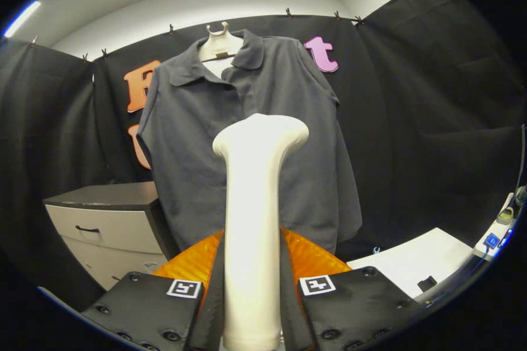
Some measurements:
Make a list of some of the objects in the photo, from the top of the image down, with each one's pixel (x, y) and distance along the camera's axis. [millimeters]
- orange letter: [139, 80], 1005 mm
- dark gray shirt: [187, 105], 408 mm
- white drawer cabinet: [113, 231], 396 mm

